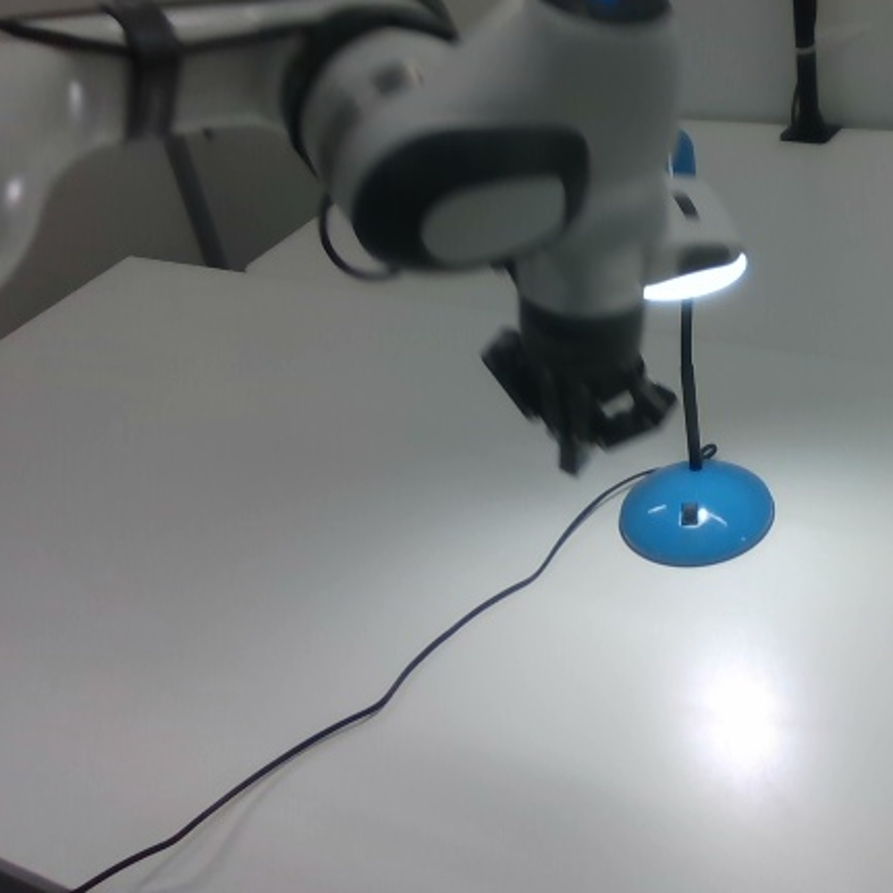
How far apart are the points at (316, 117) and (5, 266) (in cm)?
15.5
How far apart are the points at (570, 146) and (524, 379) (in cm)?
24.4
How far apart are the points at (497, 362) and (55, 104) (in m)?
0.316
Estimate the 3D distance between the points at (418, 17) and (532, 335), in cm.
18.9
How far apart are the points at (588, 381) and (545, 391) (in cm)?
3.6
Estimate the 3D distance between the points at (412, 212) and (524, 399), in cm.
25.8
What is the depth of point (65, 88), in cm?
54.4
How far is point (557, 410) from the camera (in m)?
0.784
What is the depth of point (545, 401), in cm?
78.4
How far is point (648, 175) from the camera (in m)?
0.627
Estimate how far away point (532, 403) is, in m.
0.801
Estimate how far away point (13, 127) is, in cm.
49.1
